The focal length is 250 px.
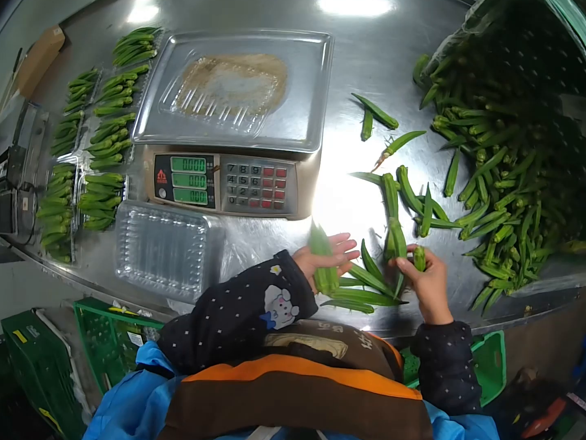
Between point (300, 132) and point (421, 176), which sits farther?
point (421, 176)

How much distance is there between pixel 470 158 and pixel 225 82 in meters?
0.545

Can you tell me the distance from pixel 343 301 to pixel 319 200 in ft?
0.661

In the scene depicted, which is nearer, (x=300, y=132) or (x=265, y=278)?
(x=265, y=278)

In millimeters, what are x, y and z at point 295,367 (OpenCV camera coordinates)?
(-2, 139, 207)

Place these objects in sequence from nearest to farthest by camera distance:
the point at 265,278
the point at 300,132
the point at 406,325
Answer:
the point at 265,278, the point at 300,132, the point at 406,325

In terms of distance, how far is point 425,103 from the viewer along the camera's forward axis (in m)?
0.456

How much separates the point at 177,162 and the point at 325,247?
0.987 ft

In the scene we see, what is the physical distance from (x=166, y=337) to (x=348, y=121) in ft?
1.599

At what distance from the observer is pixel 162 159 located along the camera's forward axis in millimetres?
411

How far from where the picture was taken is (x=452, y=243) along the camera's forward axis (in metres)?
0.465

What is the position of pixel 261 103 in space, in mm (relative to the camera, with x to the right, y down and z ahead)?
(-55, -183, 368)

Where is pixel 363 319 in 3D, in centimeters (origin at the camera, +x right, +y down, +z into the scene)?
(13.5, 19.8, 45.6)

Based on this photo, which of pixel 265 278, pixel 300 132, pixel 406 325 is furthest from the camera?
pixel 406 325

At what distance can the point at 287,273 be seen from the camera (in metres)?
0.320

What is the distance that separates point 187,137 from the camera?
374mm

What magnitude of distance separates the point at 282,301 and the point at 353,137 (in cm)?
34.5

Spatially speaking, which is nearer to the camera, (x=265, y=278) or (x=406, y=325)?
(x=265, y=278)

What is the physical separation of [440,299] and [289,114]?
37.4 cm

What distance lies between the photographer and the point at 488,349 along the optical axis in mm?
664

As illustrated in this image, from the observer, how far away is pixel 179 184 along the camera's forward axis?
1.420ft

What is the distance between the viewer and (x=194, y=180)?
43.0cm

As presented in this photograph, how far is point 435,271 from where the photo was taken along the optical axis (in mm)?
345
